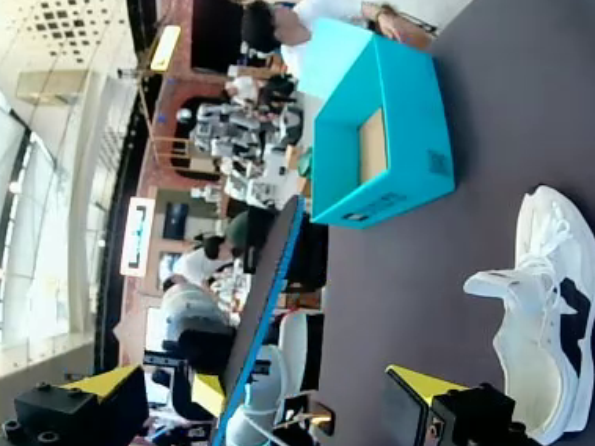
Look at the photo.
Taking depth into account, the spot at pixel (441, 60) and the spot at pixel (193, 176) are 7.16 m apart.
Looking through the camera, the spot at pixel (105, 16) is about 4.54 m away.
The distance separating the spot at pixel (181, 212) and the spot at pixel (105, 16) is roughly 4.54 m.
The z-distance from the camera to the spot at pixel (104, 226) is 6.42 m.
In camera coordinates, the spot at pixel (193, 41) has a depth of 5.73 m.
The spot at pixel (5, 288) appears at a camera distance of 4.03 m.
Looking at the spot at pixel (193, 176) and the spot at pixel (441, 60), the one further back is the spot at pixel (193, 176).
